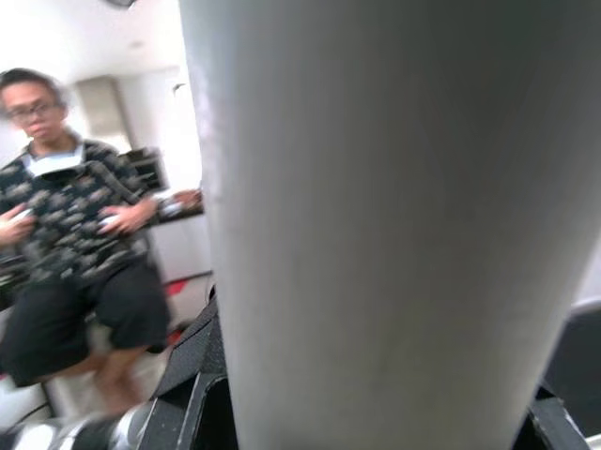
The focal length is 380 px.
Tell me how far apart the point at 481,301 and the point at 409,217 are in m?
0.02

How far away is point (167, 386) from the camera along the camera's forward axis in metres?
0.07

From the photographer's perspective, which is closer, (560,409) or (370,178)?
(370,178)

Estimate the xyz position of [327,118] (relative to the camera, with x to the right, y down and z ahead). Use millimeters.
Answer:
(3, -12, 44)

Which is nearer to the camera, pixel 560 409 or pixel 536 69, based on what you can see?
pixel 536 69

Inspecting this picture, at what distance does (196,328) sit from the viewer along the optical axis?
2.97 inches

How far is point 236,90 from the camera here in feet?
0.15

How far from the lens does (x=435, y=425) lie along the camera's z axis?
0.197ft

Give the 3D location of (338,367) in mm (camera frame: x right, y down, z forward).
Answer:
(6, 21, 56)

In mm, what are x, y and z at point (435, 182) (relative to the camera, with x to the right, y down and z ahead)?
(16, -5, 45)

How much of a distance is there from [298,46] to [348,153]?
0.043ft

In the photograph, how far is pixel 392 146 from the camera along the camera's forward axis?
4.4 cm

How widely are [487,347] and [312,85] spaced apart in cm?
4.3

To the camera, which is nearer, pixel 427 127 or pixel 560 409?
pixel 427 127

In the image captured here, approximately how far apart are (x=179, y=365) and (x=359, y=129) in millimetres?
52

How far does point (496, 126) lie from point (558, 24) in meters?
0.01

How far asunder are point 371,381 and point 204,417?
2.8 cm

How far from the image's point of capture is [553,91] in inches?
1.63

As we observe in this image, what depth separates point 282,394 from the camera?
0.06 meters

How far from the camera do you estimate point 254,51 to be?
0.145ft

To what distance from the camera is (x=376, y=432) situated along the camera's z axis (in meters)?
0.06
